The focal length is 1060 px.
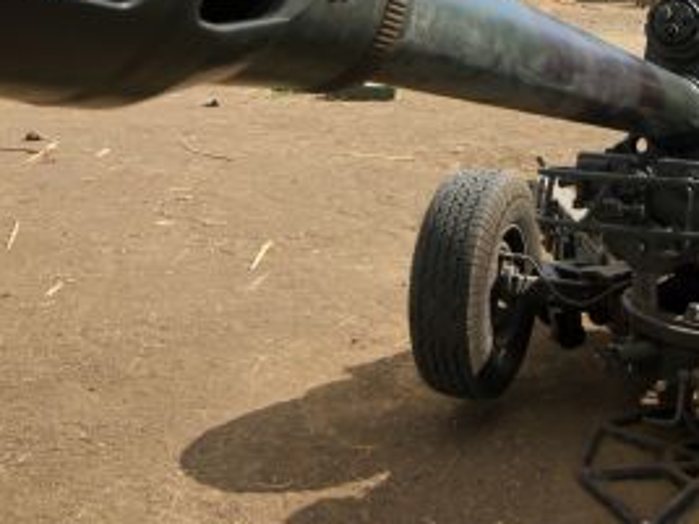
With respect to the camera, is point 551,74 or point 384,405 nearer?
point 551,74

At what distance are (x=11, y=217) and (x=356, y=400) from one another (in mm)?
3481

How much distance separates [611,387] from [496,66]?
294 centimetres

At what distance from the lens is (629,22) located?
25040 mm

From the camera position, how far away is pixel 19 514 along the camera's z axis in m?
3.76

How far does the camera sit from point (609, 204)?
3.77m

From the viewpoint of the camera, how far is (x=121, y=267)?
6.22m

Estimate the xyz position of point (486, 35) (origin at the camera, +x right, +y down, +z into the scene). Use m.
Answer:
(0.26, -0.43, 1.95)

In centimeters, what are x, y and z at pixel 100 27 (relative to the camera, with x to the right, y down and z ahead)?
(-27, -25, 113)

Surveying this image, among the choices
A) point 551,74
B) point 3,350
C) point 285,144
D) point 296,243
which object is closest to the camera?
point 551,74

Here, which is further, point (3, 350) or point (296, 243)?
point (296, 243)

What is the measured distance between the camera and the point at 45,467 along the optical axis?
4.06 metres

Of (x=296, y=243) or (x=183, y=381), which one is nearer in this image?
(x=183, y=381)

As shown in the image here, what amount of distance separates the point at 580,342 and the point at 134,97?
357 centimetres

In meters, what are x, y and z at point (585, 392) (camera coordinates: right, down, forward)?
(1.03, 0.55, 4.63)

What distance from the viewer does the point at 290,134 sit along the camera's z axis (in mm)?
10128

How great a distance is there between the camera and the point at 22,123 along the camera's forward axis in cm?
1021

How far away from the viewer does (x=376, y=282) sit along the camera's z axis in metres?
6.07

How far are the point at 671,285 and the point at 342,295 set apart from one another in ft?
6.22

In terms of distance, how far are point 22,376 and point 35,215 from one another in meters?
2.59

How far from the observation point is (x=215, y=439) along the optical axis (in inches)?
168

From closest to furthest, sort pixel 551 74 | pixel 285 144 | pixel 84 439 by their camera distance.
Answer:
pixel 551 74 < pixel 84 439 < pixel 285 144

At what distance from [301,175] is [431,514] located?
197 inches
